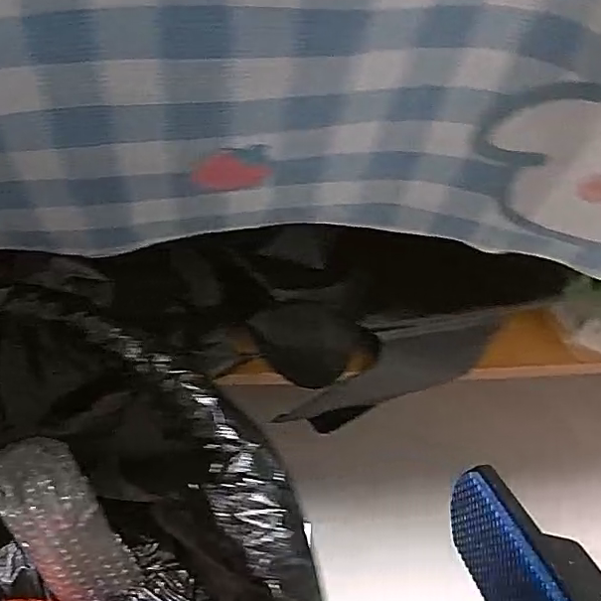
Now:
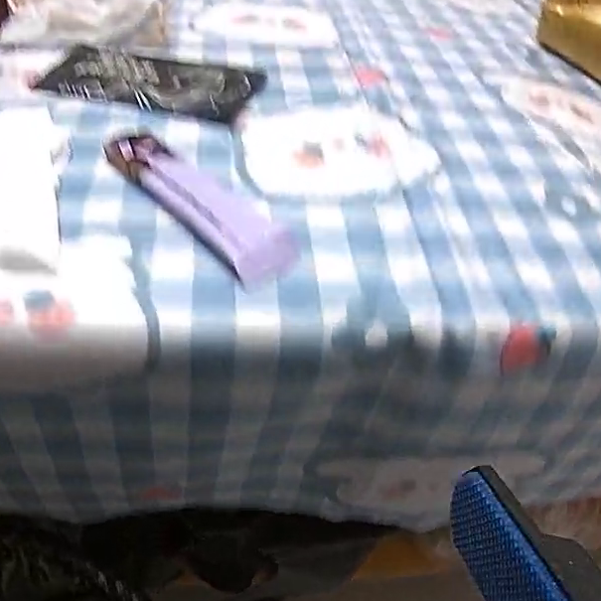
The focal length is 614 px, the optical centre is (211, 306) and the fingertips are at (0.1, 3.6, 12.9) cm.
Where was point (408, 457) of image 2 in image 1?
out of view
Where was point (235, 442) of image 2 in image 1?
[383, 27]
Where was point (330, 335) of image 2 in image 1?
out of view
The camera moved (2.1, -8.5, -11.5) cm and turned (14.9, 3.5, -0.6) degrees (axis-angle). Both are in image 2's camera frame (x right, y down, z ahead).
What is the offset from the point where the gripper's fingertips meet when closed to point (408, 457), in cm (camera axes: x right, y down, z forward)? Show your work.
In image 1: out of view, so can't triangulate
Estimated depth ≈ 26.1 cm
Right of the camera ≈ 8.9 cm
Down from the camera ≈ 6.8 cm
Offset = (right, down, depth) - fingertips = (8.9, 6.8, 26.1) - (0.1, 3.6, 12.9) = (8.8, 3.2, 13.2) cm
Is that point where the fingertips would close? no
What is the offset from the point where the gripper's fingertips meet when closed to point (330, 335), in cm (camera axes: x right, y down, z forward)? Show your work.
In image 1: out of view, so can't triangulate
Estimated depth ≈ 20.5 cm
Right of the camera = (x - centre x) * depth / focal length = (330 - 211) * 20.5 / 614 = 4.0 cm
Down from the camera = (y - centre y) * depth / focal length = (335 - 306) * 20.5 / 614 = 1.0 cm
Offset = (right, down, depth) - fingertips = (4.0, 1.0, 20.5) - (0.1, 3.6, 12.9) = (3.9, -2.6, 7.6) cm
Is that point where the fingertips would close? no
